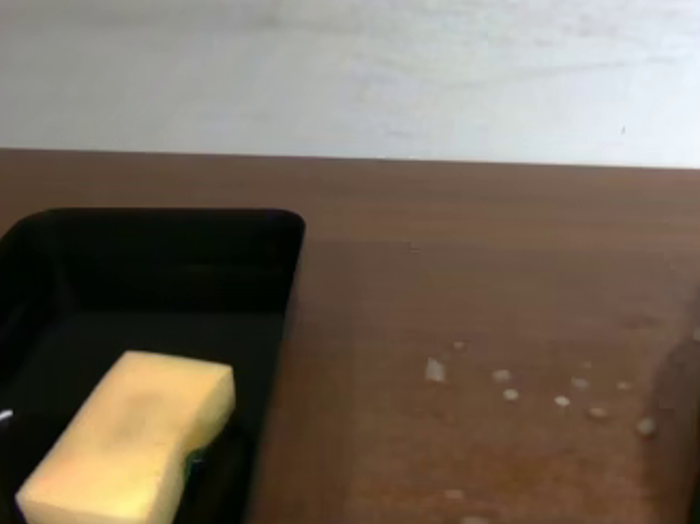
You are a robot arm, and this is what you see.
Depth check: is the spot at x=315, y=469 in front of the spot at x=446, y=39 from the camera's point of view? Yes.
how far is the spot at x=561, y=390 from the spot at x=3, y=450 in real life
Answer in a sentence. I get 0.280 metres.
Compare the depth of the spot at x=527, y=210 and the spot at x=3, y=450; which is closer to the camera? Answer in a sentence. The spot at x=3, y=450 is the nearer one.
